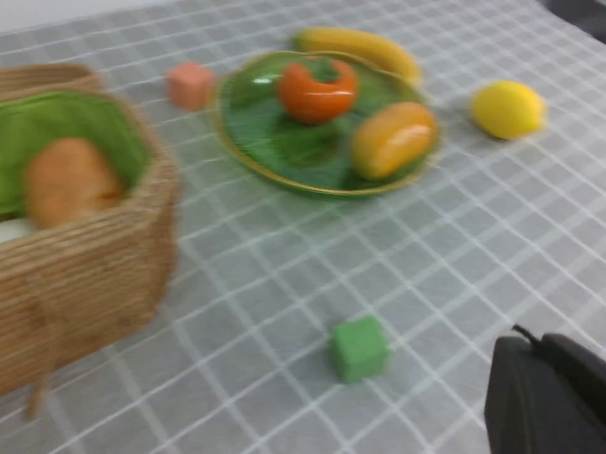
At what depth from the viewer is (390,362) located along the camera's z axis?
0.46 m

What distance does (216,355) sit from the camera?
1.438 feet

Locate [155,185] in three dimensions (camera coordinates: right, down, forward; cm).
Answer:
(-9.7, -2.7, 37.9)

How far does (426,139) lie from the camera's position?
581 mm

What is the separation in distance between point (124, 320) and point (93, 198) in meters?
0.09

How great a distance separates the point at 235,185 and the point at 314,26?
36.1 centimetres

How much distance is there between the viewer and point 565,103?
0.78 metres

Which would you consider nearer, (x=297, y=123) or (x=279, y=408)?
(x=279, y=408)

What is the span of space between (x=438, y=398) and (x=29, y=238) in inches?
12.39

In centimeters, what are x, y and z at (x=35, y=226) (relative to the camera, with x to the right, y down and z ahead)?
(-19.1, -0.1, 41.0)

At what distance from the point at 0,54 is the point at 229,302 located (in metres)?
0.43

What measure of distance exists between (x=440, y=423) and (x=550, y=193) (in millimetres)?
331

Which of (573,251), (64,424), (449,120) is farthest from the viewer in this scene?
(449,120)

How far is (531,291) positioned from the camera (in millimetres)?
537

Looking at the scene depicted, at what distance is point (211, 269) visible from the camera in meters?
0.49

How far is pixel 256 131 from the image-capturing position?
2.068 ft

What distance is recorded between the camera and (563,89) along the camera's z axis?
31.89 inches

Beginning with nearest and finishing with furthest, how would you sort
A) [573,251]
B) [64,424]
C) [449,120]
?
[64,424]
[573,251]
[449,120]

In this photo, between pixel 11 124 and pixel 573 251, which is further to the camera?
pixel 573 251

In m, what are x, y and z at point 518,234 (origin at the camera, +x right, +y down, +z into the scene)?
(0.223, 0.008, 0.589)

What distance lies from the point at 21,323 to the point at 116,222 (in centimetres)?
8.8

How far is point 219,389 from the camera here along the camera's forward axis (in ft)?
1.38

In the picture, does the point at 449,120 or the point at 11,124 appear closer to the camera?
the point at 11,124
